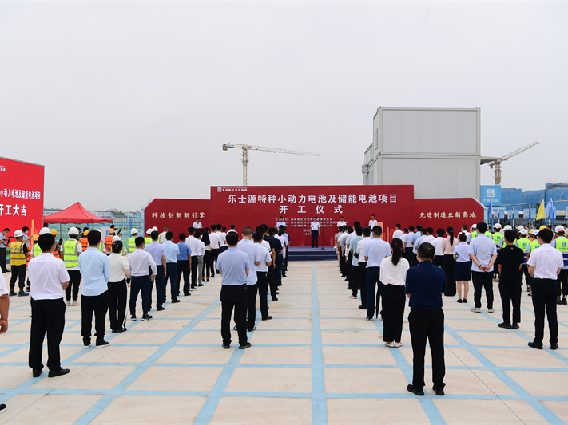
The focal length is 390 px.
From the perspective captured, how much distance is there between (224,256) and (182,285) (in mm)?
6418

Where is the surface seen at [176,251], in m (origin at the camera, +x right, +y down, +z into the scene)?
(-2.38, 0.87, 8.75)

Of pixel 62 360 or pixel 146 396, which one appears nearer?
pixel 146 396

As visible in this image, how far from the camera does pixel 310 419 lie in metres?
3.46

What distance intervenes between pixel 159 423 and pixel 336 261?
13896mm

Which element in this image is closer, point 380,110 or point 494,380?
point 494,380

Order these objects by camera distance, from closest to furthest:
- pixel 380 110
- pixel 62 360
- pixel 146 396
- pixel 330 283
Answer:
pixel 146 396 < pixel 62 360 < pixel 330 283 < pixel 380 110

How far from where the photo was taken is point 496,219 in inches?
1264

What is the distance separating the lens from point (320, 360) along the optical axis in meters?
5.00

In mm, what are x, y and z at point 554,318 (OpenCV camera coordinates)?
(3755, 1478, 5469)

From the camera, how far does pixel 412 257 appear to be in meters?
12.3

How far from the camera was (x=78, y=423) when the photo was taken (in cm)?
344

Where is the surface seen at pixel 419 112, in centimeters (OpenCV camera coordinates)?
(828, -608, 2398)

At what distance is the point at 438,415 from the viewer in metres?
3.55

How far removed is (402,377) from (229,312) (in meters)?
2.40

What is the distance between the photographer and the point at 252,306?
6430 mm

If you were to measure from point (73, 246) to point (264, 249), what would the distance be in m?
4.06

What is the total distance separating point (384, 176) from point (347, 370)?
20.4 m

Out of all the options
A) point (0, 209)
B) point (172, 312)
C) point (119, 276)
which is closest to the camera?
point (119, 276)

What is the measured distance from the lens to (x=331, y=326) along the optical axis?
6.67 meters

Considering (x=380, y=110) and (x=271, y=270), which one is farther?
(x=380, y=110)

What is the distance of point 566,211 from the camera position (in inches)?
852

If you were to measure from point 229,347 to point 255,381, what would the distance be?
1.31 meters
